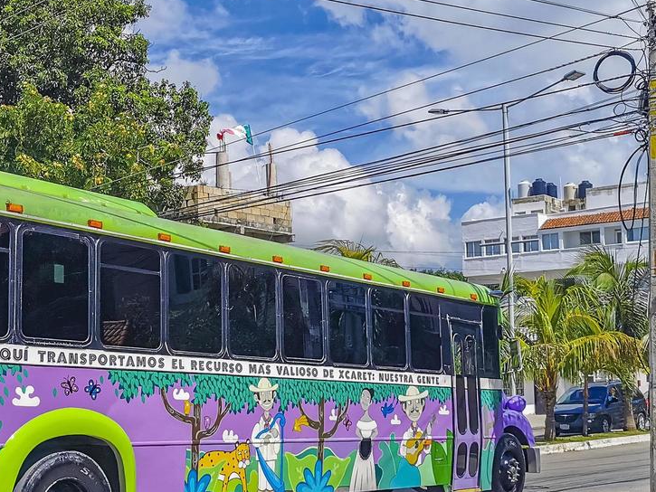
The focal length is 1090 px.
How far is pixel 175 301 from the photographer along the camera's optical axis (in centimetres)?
1038

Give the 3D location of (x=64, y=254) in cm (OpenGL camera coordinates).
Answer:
(-227, -7, -925)

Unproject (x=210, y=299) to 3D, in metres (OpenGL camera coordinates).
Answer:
(-1.18, -0.54, -10.86)

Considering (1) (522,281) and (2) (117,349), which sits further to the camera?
(1) (522,281)

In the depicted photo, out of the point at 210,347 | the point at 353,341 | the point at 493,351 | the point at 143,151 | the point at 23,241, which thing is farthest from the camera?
the point at 143,151

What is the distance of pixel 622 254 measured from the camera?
6119 cm

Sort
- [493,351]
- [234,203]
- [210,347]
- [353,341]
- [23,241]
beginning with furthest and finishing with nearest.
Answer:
1. [234,203]
2. [493,351]
3. [353,341]
4. [210,347]
5. [23,241]

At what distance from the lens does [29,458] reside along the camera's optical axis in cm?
876

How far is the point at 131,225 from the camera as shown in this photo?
9990 millimetres

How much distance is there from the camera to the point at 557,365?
92.3 ft

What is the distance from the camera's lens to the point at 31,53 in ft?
78.3

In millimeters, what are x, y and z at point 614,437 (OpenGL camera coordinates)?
(8095, -5423, -31527)

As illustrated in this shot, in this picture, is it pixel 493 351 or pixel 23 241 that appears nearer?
pixel 23 241

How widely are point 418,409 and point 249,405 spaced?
134 inches

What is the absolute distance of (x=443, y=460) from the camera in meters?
14.4

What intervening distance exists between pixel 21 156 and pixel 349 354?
356 inches

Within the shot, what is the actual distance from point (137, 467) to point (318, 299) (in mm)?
3497

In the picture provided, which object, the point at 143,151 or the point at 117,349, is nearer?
the point at 117,349

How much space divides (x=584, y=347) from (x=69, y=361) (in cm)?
2102

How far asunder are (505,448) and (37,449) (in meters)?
8.53

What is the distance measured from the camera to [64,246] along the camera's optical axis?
30.4 ft

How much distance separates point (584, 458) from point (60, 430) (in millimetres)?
18631

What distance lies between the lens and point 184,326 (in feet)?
34.3
